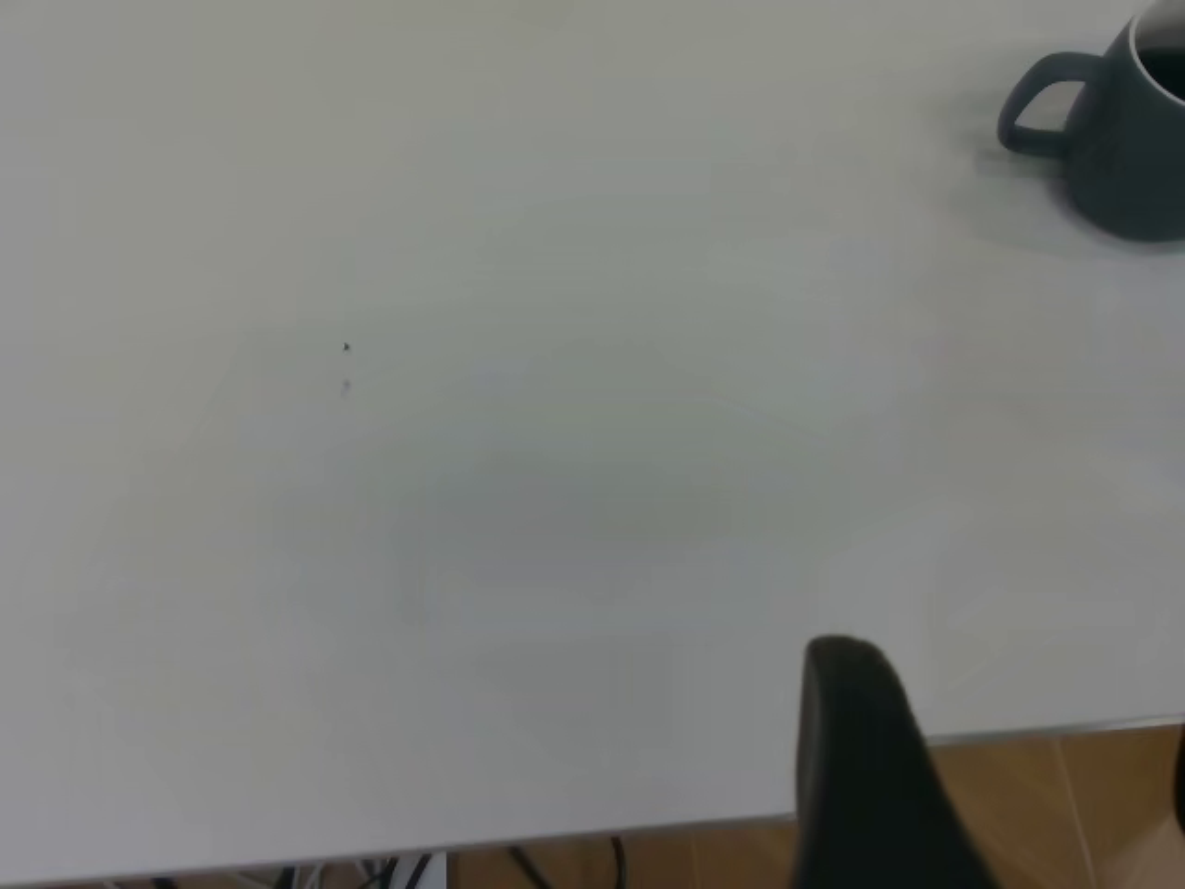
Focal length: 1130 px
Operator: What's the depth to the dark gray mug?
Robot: around 51.9 cm
